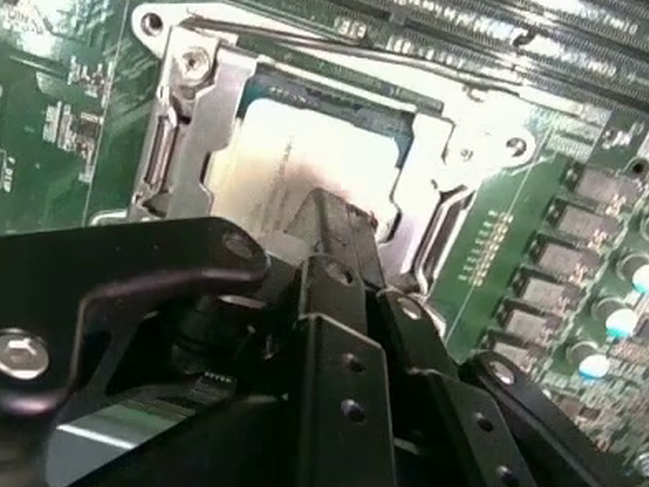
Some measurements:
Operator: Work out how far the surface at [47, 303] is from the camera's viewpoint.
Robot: 7.9 centimetres.
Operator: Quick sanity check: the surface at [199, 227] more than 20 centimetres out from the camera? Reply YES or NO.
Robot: NO.
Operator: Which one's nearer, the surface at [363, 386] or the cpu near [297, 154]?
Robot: The surface at [363, 386].
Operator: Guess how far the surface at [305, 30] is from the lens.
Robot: 15.8 centimetres.
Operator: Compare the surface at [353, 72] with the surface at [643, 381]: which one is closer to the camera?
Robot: The surface at [353, 72].
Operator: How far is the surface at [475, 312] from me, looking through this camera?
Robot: 18.9 centimetres.
